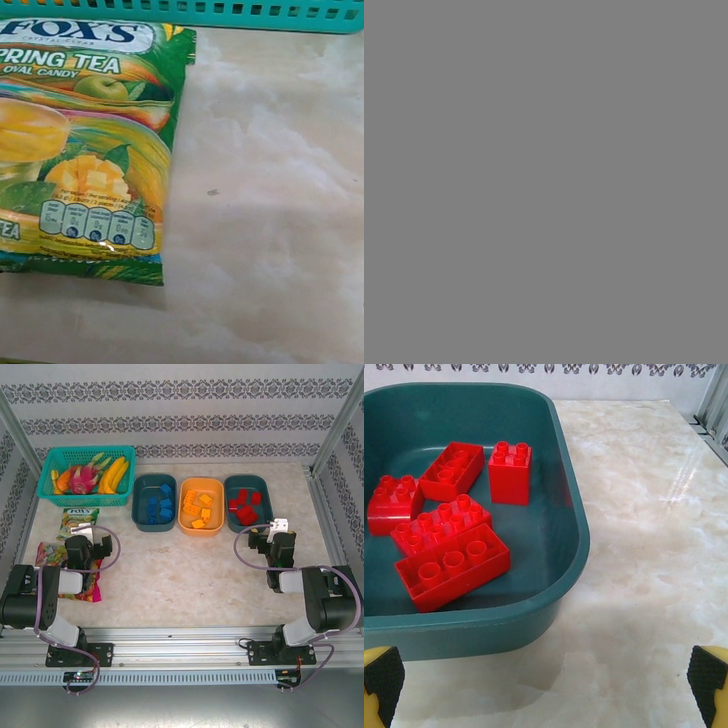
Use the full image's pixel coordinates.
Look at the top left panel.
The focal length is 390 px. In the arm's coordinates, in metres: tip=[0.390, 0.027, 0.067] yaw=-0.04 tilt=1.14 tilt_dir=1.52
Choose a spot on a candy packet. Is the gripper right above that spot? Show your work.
Candy packet: at (42, 149)
Where the gripper would land: (173, 338)
Error right in the image: about -0.053 m
Error up in the image: about 0.062 m
Image right, in the arm's axes = (cos(yaw), sin(yaw)) = (cos(-0.04), sin(-0.04)) = (0.999, -0.040)
Image up, in the arm's axes = (-sin(yaw), cos(yaw)) = (0.040, 0.999)
Move = error right * image right + error up * image up = -0.053 * (0.999, -0.040) + 0.062 * (0.040, 0.999) = (-0.050, 0.064) m
Goal = tip + move = (0.390, 0.027) + (-0.050, 0.064) = (0.340, 0.091) m
Length of the move = sqrt((-0.050)^2 + 0.064^2) = 0.081 m
Lined up (within 0.02 m)? 0.081 >= 0.02, so no
